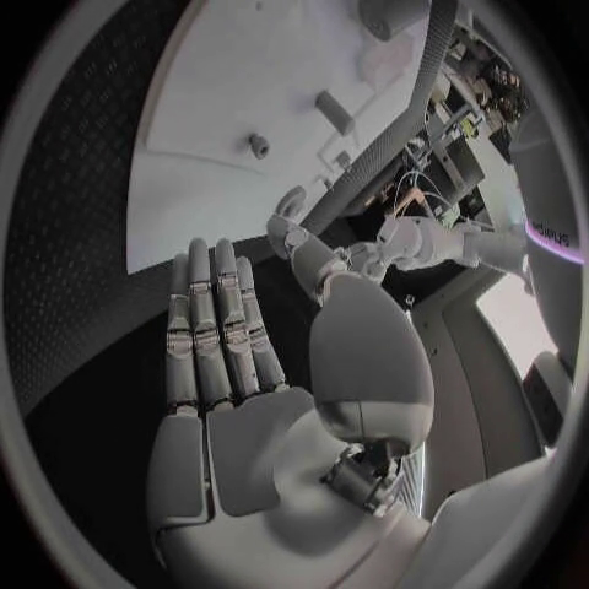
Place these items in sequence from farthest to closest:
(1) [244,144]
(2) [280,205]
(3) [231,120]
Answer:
(2) [280,205] > (1) [244,144] > (3) [231,120]

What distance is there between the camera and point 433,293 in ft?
6.067

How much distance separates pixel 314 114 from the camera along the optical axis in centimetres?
13.1

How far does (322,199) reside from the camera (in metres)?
0.403

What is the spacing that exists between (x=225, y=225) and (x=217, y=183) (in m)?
0.072

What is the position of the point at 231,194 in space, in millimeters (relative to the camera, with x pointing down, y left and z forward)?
(-86, 63, 160)

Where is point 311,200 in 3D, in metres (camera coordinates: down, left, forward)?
(-0.167, -0.048, 0.346)

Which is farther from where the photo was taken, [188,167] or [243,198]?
[243,198]

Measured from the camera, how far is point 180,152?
78mm

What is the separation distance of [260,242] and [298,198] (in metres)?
0.131

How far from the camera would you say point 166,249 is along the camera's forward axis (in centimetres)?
14.5

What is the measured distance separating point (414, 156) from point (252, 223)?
1.278 m

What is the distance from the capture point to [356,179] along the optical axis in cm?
46.3

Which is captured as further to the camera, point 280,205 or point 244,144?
point 280,205

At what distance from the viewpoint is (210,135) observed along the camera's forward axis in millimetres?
84

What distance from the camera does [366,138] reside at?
0.245 meters

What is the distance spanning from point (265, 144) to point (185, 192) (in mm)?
73

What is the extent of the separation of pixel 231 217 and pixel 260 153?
10.1 cm

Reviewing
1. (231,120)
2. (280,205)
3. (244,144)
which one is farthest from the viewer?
(280,205)

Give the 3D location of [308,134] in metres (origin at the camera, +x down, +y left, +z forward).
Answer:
(-0.146, -0.022, 0.154)

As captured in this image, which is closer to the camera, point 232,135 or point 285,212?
point 232,135

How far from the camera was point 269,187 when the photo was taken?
0.198m

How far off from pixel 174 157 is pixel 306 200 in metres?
0.286
